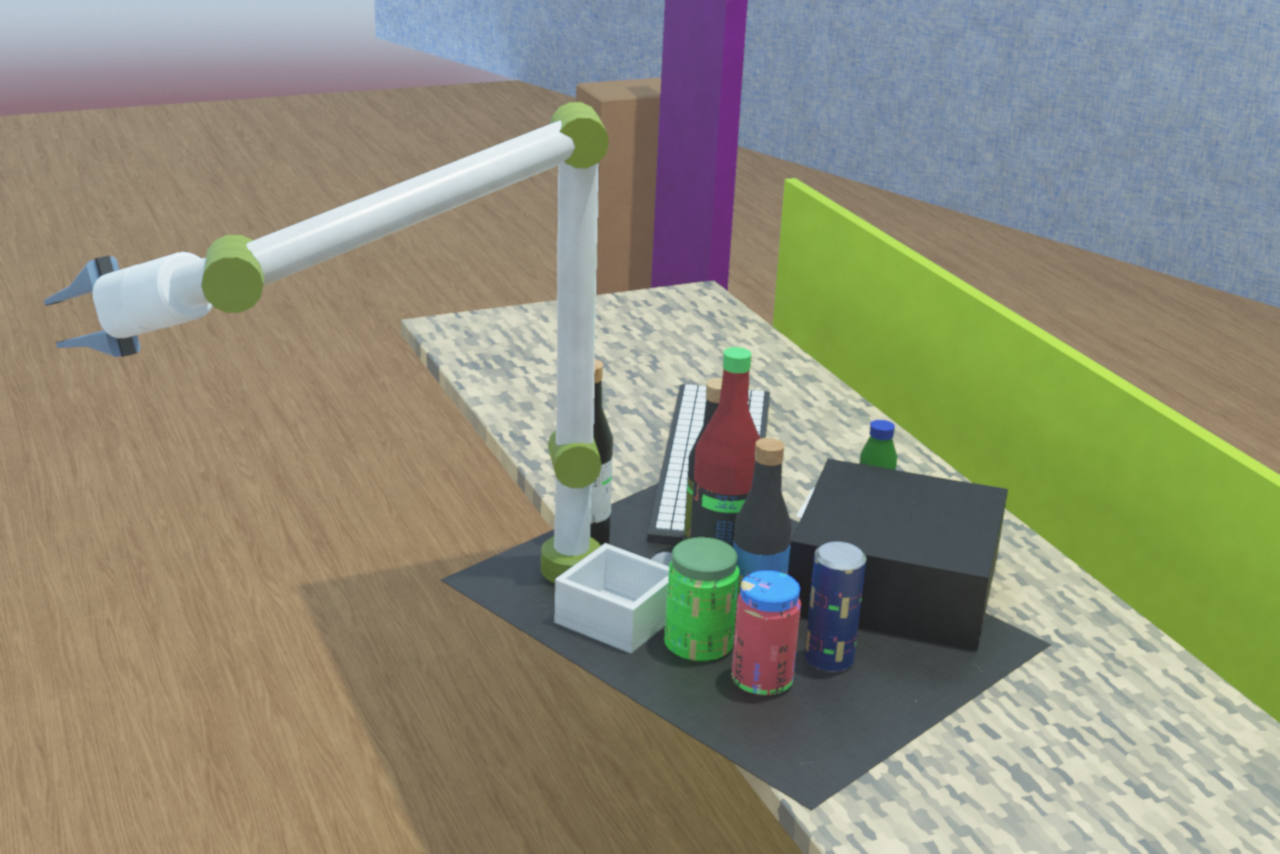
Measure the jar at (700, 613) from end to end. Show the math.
Real size ~ 13.0 cm
Opposite edges: (698, 661), (705, 538)
Apparent size = sqrt((705 - 698)**2 + (661 - 538)**2) = 123 px
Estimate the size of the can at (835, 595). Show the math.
Real size ~ 14.2 cm
Opposite edges: (828, 672), (841, 542)
Apparent size = sqrt((841 - 828)**2 + (672 - 542)**2) = 131 px
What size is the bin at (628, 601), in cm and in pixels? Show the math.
Real size ~ 12.2 cm
Opposite edges: (560, 576), (665, 615)
Apparent size = sqrt((665 - 560)**2 + (615 - 576)**2) = 112 px
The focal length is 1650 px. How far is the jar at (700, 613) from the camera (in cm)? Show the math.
Distance from the camera = focal length * real size / apparent size = 1650 * 13.0 / 123 = 174.4 cm
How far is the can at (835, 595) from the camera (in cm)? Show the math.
Distance from the camera = focal length * real size / apparent size = 1650 * 14.2 / 131 = 178.9 cm
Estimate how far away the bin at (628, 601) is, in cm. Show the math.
Distance from the camera = focal length * real size / apparent size = 1650 * 12.2 / 112 = 179.7 cm
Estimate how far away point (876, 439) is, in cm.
198.6
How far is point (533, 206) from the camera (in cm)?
504.0
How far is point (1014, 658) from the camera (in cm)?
178.8
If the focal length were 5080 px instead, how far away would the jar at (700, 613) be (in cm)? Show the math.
Distance from the camera = focal length * real size / apparent size = 5080 * 13.0 / 123 = 536.9 cm
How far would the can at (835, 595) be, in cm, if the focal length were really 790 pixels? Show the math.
Distance from the camera = focal length * real size / apparent size = 790 * 14.2 / 131 = 85.6 cm
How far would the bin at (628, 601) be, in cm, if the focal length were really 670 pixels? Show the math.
Distance from the camera = focal length * real size / apparent size = 670 * 12.2 / 112 = 73.0 cm
